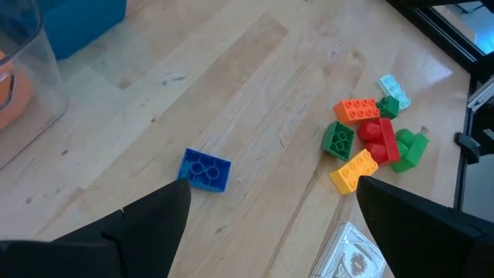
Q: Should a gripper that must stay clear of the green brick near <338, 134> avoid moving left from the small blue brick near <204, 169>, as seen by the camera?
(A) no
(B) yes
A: A
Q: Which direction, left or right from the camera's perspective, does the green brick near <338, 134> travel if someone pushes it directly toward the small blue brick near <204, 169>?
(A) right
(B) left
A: B
